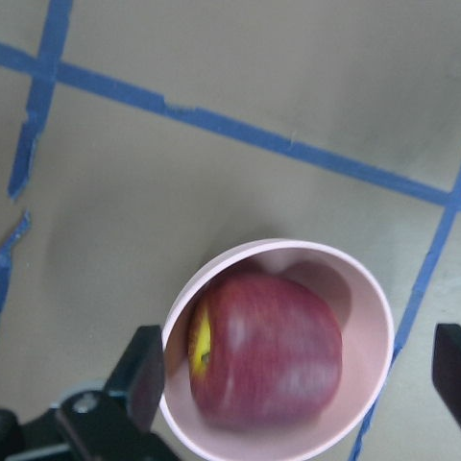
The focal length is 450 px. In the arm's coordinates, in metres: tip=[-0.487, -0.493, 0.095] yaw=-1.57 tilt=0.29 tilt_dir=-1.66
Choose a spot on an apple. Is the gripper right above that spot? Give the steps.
Apple: pixel (266, 338)
Going straight down, the gripper lands at: (251, 278)
Gap right in the picture ~ 0.004 m
Gap up in the picture ~ -0.026 m
Picture right, in the arm's axes = (cos(yaw), sin(yaw)) = (cos(-1.57), sin(-1.57)) = (0.001, -1.000)
Picture up, in the arm's axes = (-sin(yaw), cos(yaw)) = (1.000, 0.001)
Move = gap right * picture right + gap up * picture up = 0.004 * (0.001, -1.000) + (-0.026) * (1.000, 0.001) = (-0.026, -0.004) m
Target = tip + move = (-0.487, -0.493) + (-0.026, -0.004) = (-0.513, -0.497) m
Length of the move = sqrt((-0.026)**2 + (-0.004)**2) = 0.026 m
Lined up (within 0.02 m)? 0.026 >= 0.02, so no
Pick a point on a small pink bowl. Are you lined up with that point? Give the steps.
Small pink bowl: pixel (319, 266)
Going straight down, the gripper lands at: (251, 278)
Gap right in the picture ~ 0.041 m
Gap up in the picture ~ -0.002 m
Picture right, in the arm's axes = (cos(yaw), sin(yaw)) = (cos(-1.57), sin(-1.57)) = (0.001, -1.000)
Picture up, in the arm's axes = (-sin(yaw), cos(yaw)) = (1.000, 0.001)
Move = gap right * picture right + gap up * picture up = 0.041 * (0.001, -1.000) + (-0.002) * (1.000, 0.001) = (-0.002, -0.041) m
Target = tip + move = (-0.487, -0.493) + (-0.002, -0.041) = (-0.489, -0.534) m
Length of the move = sqrt((-0.002)**2 + (-0.041)**2) = 0.041 m
Lined up (within 0.02 m)? 0.041 >= 0.02, so no
